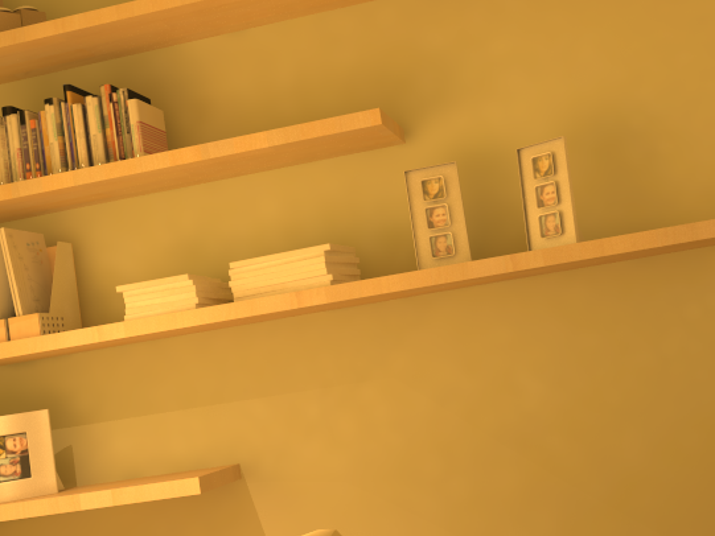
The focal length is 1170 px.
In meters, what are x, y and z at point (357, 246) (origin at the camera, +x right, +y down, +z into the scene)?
(0.00, -0.06, 3.09)

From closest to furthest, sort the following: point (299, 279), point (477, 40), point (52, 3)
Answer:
point (299, 279), point (477, 40), point (52, 3)

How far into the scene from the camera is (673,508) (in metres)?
2.87

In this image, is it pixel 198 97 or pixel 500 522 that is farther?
pixel 198 97

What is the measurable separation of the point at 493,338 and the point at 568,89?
26.3 inches

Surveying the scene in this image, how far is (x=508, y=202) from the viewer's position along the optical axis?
9.85 ft

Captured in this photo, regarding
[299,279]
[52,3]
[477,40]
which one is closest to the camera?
[299,279]

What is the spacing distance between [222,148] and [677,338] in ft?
3.98

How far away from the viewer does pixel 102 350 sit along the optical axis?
324 cm

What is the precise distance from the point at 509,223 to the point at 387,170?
350mm

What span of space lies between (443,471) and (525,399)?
280 millimetres

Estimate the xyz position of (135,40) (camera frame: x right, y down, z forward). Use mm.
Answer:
(-600, -616, 3142)

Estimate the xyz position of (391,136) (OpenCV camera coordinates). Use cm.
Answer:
(9, -33, 295)

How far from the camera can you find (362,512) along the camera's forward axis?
305cm

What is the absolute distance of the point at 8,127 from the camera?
3.11 m

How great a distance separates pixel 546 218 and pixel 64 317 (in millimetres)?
1300

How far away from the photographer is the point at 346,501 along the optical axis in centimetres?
306

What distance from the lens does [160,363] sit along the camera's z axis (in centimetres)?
320

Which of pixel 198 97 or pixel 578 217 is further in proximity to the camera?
pixel 198 97

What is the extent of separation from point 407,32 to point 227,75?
51 cm

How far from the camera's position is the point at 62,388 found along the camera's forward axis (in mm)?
3262

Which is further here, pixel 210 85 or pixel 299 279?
pixel 210 85

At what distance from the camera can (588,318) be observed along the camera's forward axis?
2943 mm
